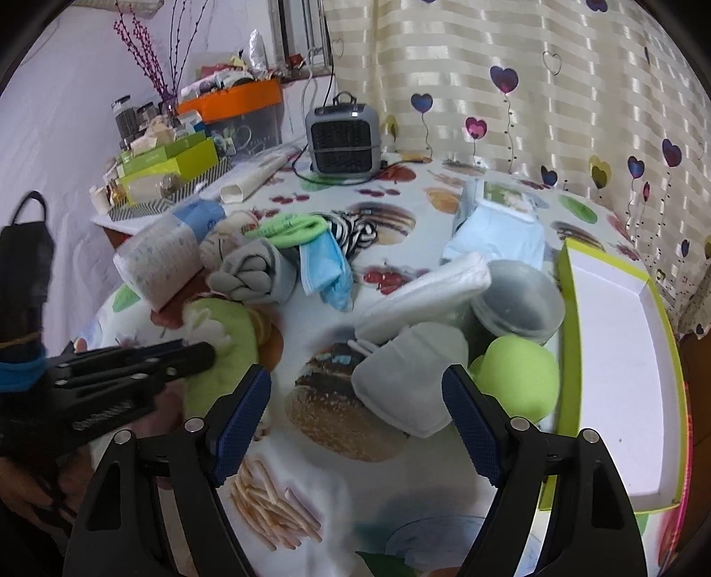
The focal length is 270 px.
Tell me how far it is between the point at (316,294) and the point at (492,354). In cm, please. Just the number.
16.7
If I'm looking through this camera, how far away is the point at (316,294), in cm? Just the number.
25.3
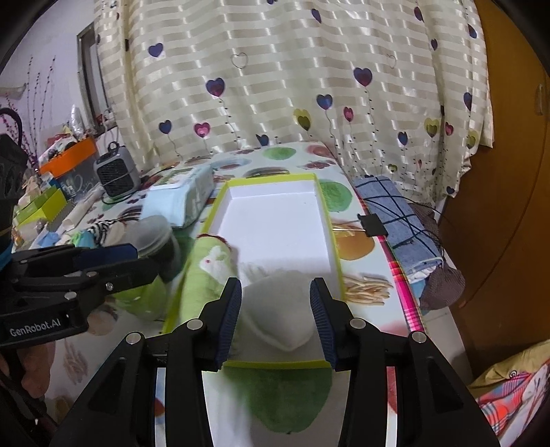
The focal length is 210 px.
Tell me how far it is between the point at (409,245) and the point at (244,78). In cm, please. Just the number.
64.3
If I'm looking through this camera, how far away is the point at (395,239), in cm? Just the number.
49.5
